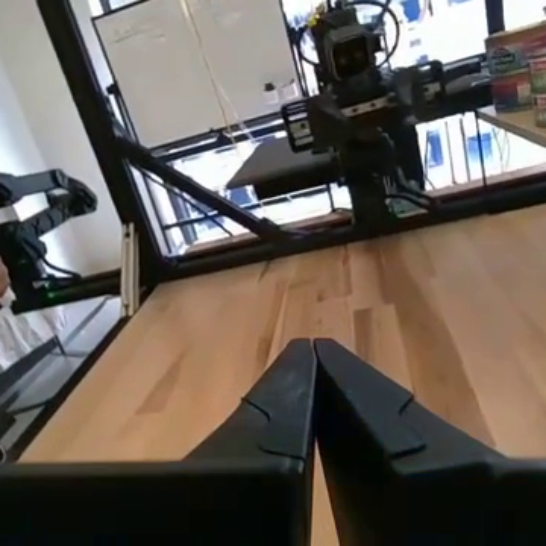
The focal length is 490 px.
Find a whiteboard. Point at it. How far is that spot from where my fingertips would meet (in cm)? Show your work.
Where the fingertips would meet: at (320, 357), depth: about 10.9 cm
Whiteboard: at (156, 47), depth: about 316.6 cm
Forward = object depth - fingertip depth = 316.6 - 10.9 = 305.7 cm
Right of the fingertips: about -76.1 cm
Down from the fingertips: about -147.7 cm
Straight-line distance = sqrt(forward^2 + right^2 + down^2) = sqrt(305.7^2 + (-76.1)^2 + (-147.7)^2) = 347.9 cm
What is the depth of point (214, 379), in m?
0.487
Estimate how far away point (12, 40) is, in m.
2.941
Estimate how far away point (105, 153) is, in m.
0.735
